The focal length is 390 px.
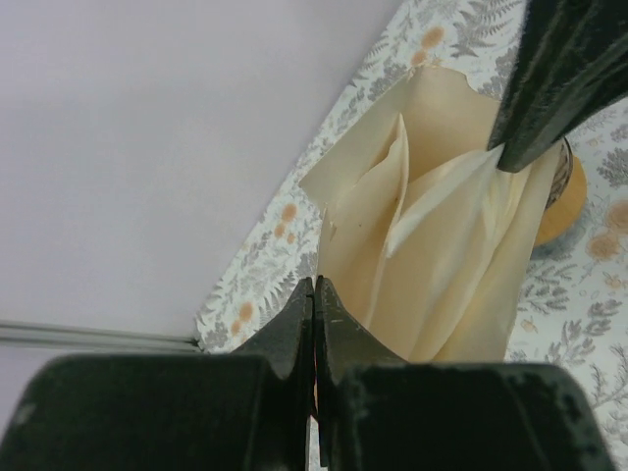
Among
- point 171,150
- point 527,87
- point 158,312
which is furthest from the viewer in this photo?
point 158,312

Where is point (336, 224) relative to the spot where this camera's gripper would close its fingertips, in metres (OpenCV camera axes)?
(0.009, -0.025, 0.012)

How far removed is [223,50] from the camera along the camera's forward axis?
0.609 meters

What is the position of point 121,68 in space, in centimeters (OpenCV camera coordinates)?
(-28.4, -24.0, 54.3)

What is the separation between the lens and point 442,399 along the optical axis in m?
0.032

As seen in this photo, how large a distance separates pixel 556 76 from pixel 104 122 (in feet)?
2.029

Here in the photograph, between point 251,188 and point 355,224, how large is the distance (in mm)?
637

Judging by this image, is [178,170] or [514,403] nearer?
[514,403]

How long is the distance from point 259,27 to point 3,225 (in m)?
0.493

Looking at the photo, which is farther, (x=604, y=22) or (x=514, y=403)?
(x=604, y=22)

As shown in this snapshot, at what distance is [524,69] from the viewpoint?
0.328 ft

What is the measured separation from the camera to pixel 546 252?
0.461 m

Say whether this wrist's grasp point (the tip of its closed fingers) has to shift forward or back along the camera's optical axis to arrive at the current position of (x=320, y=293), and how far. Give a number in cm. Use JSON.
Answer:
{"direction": "back", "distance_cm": 2.5}

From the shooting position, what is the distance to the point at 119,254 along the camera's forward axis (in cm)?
68.6

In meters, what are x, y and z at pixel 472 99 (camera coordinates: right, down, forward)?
(0.062, -0.056, 0.156)

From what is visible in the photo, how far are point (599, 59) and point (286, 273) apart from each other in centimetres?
66.3

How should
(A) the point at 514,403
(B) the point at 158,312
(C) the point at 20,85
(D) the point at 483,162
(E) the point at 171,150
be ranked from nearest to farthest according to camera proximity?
(A) the point at 514,403 → (D) the point at 483,162 → (C) the point at 20,85 → (E) the point at 171,150 → (B) the point at 158,312

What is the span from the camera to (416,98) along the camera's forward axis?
157 millimetres

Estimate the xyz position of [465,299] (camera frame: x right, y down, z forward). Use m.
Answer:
(0.063, 0.028, 0.167)

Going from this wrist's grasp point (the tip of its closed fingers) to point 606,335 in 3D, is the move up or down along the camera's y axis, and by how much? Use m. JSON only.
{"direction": "down", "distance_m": 0.085}

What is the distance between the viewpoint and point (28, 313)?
646 millimetres

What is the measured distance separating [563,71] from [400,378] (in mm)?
95

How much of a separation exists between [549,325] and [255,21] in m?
0.606

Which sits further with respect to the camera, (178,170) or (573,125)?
(178,170)

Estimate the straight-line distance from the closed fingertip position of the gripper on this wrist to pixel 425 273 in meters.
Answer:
0.052

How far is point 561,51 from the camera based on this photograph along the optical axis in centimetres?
9.0

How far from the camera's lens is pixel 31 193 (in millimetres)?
560
